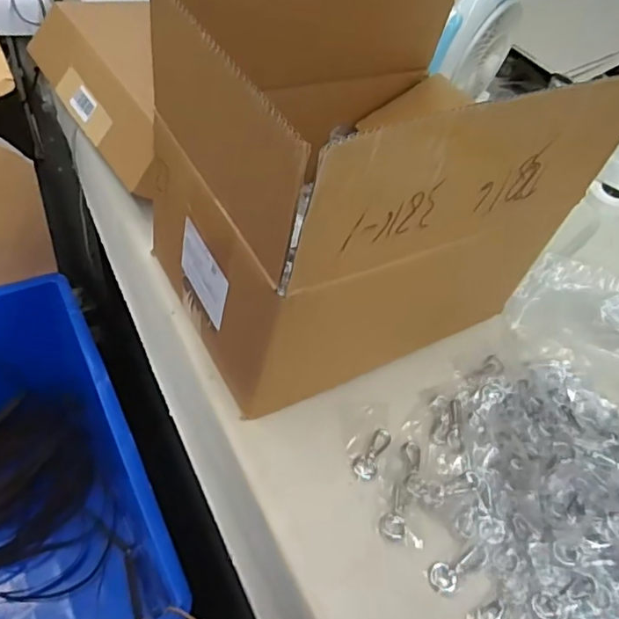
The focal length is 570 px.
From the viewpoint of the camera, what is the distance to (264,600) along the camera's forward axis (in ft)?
1.722

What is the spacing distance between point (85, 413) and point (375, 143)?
99.3 cm

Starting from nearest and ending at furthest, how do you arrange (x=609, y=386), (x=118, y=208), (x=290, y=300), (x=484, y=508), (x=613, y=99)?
(x=290, y=300), (x=613, y=99), (x=484, y=508), (x=609, y=386), (x=118, y=208)

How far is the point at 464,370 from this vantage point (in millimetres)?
650

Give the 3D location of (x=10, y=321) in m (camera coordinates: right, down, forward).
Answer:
(-0.534, 0.021, 0.994)

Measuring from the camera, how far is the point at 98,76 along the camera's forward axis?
70.7 cm

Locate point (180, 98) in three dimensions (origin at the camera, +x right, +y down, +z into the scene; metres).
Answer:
(-0.109, -0.179, 0.472)

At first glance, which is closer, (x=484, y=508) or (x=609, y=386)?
(x=484, y=508)

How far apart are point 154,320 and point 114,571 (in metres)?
0.685

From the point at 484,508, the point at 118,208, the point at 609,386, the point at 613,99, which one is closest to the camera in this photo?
the point at 613,99

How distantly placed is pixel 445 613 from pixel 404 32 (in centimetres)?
58.7

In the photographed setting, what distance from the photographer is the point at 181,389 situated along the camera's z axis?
618mm

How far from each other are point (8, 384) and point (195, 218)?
80.6 centimetres

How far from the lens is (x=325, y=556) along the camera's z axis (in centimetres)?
49.2

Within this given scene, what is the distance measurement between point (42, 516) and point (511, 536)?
3.139 feet

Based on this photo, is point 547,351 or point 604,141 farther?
point 547,351

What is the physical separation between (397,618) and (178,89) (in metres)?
0.474

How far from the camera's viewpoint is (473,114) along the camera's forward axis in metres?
0.398

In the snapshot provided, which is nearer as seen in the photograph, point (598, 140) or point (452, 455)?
point (598, 140)

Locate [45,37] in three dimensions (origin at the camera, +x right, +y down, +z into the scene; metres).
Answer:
(-0.386, -0.397, 0.803)

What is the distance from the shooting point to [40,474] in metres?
1.149

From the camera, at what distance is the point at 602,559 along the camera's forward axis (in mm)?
498

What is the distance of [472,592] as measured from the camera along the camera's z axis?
1.631 ft
